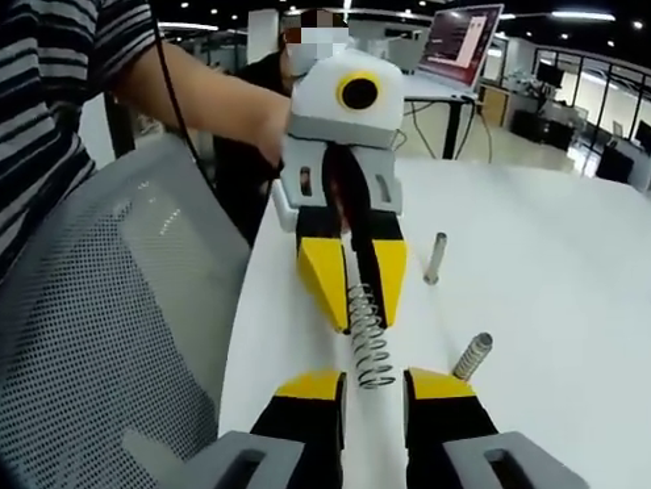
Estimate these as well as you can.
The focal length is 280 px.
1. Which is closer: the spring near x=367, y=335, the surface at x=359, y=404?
spring near x=367, y=335
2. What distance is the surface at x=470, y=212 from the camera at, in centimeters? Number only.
38.4
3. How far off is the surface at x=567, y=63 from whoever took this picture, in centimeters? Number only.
283.7
